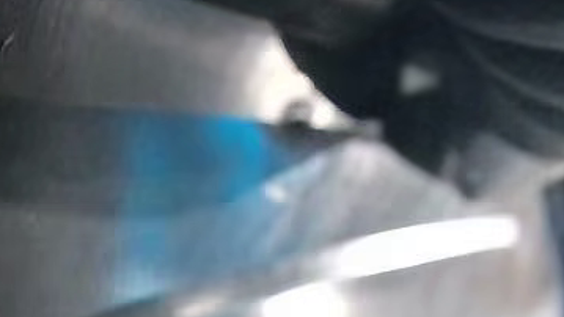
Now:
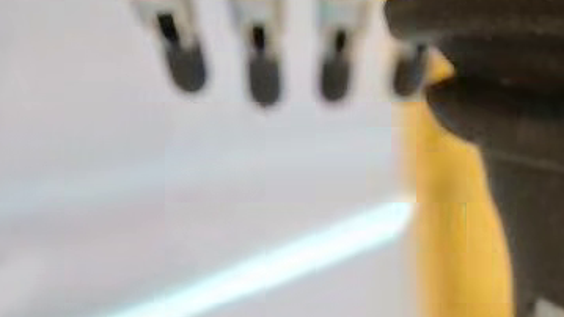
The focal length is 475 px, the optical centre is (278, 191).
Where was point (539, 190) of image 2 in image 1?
on the gripper
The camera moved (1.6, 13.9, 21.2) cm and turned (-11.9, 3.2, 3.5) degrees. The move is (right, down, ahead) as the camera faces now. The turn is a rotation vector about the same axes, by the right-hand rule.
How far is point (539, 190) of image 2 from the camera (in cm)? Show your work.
In image 1: it moves with the camera, so can't triangulate
Depth by eye ≈ 9.1 cm
